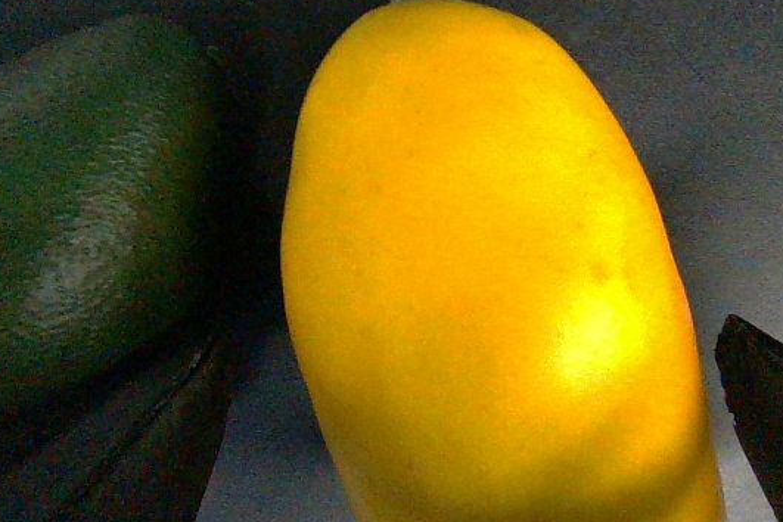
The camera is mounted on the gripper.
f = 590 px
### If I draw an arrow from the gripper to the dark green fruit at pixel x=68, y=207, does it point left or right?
left

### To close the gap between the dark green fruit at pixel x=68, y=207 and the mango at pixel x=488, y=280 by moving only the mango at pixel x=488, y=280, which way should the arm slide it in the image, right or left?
left

